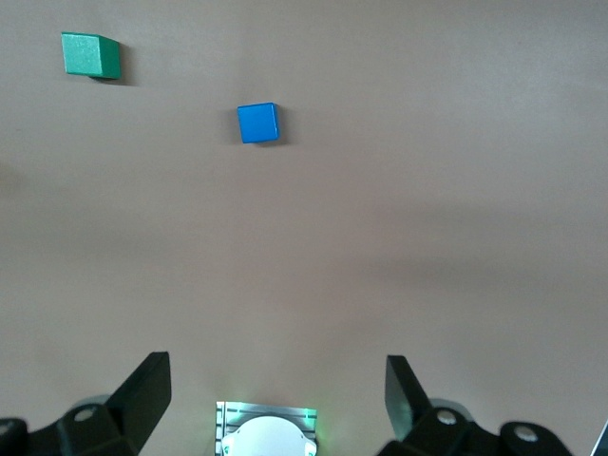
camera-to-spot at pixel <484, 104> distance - 21 inches
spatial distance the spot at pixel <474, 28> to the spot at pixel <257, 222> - 17 inches
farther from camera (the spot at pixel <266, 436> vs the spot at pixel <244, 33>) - The spot at pixel <266, 436>
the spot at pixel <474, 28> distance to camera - 20 inches
